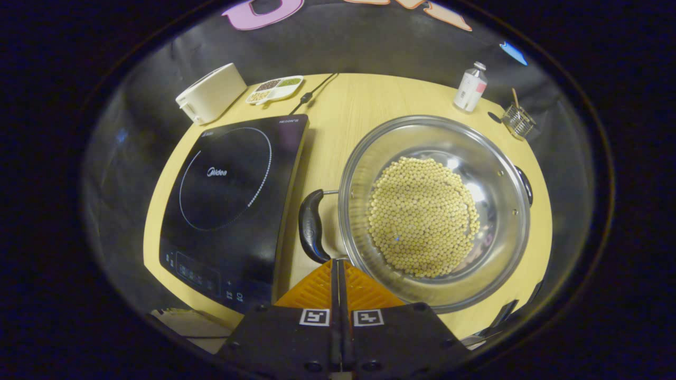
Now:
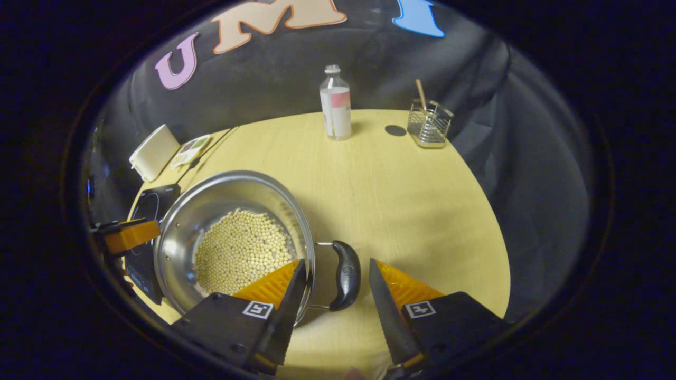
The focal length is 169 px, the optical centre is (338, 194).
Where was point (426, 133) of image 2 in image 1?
[519, 129]
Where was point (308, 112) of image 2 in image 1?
[421, 78]
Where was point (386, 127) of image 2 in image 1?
[488, 113]
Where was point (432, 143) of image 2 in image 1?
[519, 136]
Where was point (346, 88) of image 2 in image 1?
[485, 82]
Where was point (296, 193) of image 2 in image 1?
hidden
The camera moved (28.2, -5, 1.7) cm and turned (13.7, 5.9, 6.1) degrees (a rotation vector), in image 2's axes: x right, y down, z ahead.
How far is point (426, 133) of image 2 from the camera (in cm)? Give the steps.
Same point in image 1: (519, 129)
Lens distortion: too large to triangulate
Depth ≈ 31.2 cm
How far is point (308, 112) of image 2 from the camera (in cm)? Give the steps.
Same point in image 1: (421, 78)
Lens distortion: too large to triangulate
Depth ≈ 48.5 cm
